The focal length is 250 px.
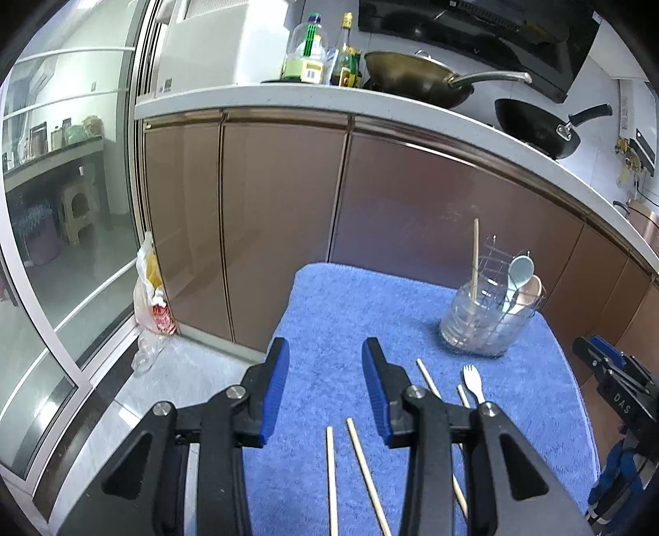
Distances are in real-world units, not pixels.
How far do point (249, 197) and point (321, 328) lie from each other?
30.5 centimetres

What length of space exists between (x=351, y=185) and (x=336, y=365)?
304 mm

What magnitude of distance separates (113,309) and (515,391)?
1.187 meters

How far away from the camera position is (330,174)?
42.7 cm

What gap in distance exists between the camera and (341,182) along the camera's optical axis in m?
0.431

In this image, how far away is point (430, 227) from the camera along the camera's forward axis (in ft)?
1.442

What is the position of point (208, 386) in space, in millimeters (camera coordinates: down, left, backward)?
(344, 375, -687)

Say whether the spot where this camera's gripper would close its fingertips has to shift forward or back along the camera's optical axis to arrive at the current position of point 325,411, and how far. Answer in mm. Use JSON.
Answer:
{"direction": "forward", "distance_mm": 121}

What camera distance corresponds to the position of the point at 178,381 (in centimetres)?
67.3

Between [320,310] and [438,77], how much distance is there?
60.0 centimetres

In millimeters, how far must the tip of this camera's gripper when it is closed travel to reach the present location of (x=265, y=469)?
168

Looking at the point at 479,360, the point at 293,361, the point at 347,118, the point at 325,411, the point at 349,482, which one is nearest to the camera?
the point at 349,482

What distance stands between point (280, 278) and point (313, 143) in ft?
0.992

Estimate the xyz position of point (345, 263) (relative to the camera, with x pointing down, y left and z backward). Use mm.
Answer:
(-28, -39, -519)

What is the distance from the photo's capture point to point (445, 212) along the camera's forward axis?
417 mm

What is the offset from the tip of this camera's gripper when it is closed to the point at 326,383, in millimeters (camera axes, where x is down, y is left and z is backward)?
(92, -1, -153)

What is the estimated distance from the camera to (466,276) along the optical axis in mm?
473

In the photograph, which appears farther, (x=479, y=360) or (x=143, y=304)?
(x=143, y=304)

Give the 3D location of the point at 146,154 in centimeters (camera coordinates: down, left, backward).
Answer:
(-31.1, 45.6, -46.4)

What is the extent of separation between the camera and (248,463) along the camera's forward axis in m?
0.186

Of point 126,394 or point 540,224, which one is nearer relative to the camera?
point 540,224

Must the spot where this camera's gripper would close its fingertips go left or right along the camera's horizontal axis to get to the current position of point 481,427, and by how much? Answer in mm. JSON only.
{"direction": "right", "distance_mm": 48}

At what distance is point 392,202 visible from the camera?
431mm

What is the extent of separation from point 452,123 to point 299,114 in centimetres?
26.3

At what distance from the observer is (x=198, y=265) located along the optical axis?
61.0 centimetres

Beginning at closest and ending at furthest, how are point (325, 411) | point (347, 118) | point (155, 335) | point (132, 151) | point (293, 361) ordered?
point (325, 411)
point (293, 361)
point (347, 118)
point (132, 151)
point (155, 335)

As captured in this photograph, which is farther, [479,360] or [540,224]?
[540,224]
